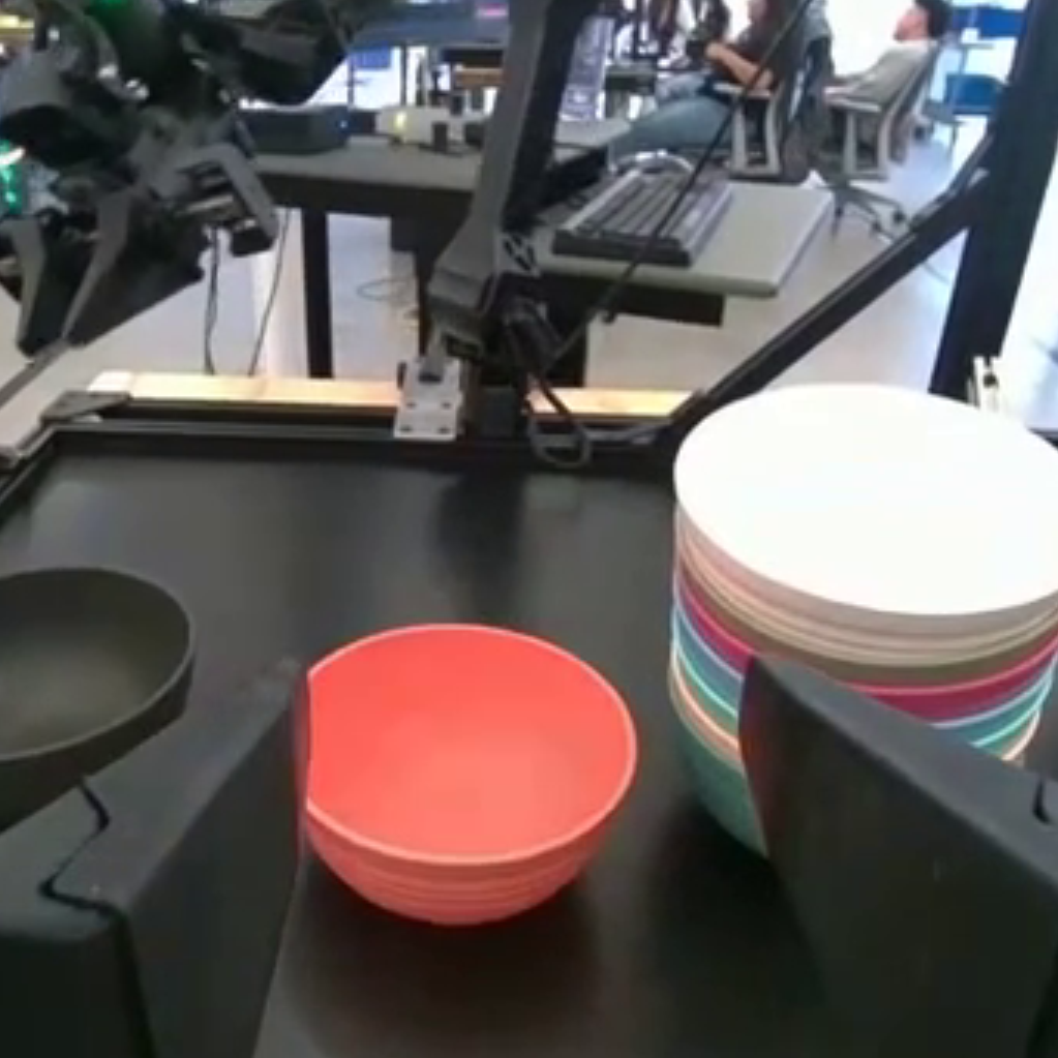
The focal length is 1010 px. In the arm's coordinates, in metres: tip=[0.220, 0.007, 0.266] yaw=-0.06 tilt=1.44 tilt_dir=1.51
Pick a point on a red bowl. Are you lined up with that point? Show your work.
Red bowl: pixel (466, 758)
Where the gripper would land if lowered straight down: below the picture
Gap right in the picture ≈ 0.007 m
Gap up in the picture ≈ 0.291 m
Picture right, in the arm's axes = (cos(yaw), sin(yaw)) = (cos(-0.06), sin(-0.06)) = (0.998, -0.060)
Picture up, in the arm's axes = (-sin(yaw), cos(yaw)) = (0.060, 0.998)
Move = gap right · picture right + gap up · picture up = 0.007 · (0.998, -0.060) + 0.291 · (0.060, 0.998) = (0.024, 0.290) m
Goal = tip + move = (0.220, 0.007) + (0.024, 0.290) = (0.244, 0.297) m
Distance to move = √(0.024² + 0.290²) = 0.291 m
Lined up (within 0.02 m)? 0.291 ≥ 0.02, so no
